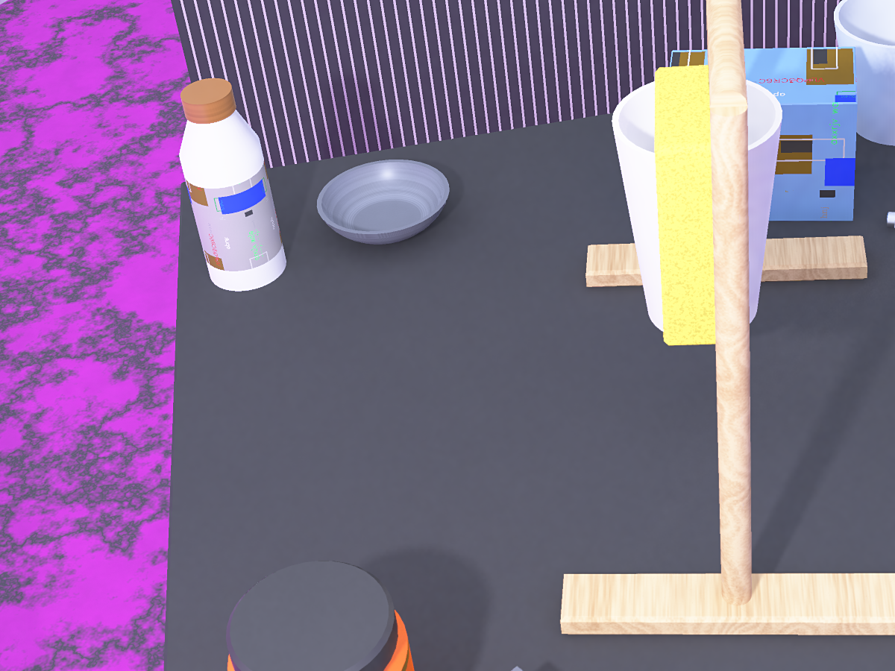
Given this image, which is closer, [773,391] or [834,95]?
[773,391]

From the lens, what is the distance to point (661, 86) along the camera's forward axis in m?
0.675

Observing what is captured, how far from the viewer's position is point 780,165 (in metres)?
0.974

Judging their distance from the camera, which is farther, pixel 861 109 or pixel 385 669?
pixel 861 109

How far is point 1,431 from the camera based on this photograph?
2.314 meters

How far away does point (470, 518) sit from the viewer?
0.830 metres

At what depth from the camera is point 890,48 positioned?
3.264 ft

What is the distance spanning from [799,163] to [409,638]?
387 mm

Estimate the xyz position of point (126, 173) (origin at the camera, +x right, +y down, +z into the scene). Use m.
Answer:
(-0.550, -0.278, 2.827)

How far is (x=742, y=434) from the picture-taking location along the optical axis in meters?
0.685

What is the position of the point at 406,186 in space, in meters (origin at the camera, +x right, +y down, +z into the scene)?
(-0.026, -0.096, 1.062)

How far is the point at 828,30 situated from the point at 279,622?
912mm

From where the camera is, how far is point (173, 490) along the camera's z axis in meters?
0.873

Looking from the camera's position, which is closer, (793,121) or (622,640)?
(622,640)

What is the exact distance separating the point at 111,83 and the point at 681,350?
2.357 meters

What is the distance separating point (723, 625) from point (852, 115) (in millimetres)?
343

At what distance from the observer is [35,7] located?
11.134ft
